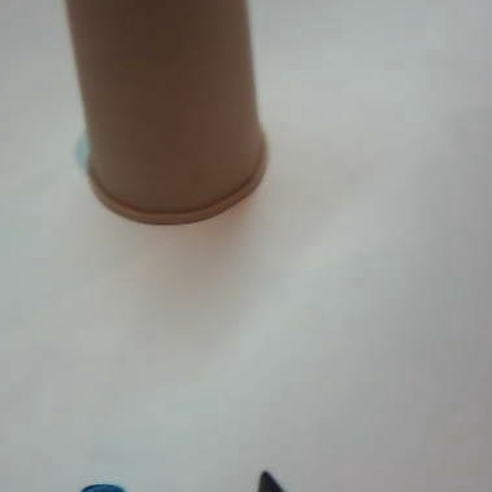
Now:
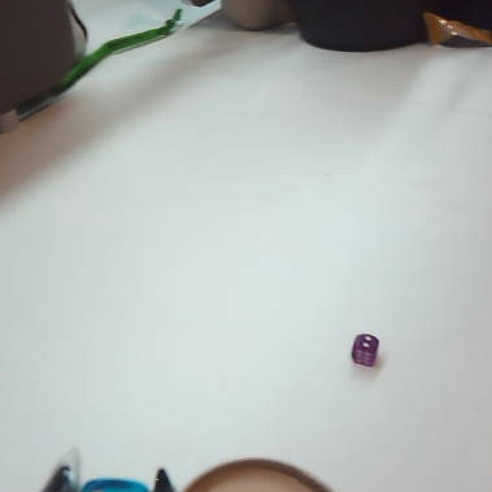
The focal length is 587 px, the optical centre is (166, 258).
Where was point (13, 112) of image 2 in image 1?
out of view
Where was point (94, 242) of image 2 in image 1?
out of view
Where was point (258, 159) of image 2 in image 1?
out of view
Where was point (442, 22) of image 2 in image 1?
out of view
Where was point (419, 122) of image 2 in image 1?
out of view
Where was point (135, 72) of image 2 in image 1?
out of view
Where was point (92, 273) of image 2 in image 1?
out of view
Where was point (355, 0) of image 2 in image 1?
out of view
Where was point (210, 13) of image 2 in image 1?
out of view
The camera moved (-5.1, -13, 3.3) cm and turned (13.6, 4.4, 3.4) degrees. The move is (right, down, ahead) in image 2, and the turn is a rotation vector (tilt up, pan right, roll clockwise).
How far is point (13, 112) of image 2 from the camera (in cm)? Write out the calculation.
Same point in image 1: out of view, so can't triangulate
Depth by eye: about 58.4 cm
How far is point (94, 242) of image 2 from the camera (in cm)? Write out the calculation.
Same point in image 1: out of view, so can't triangulate
Depth by eye: about 41.9 cm
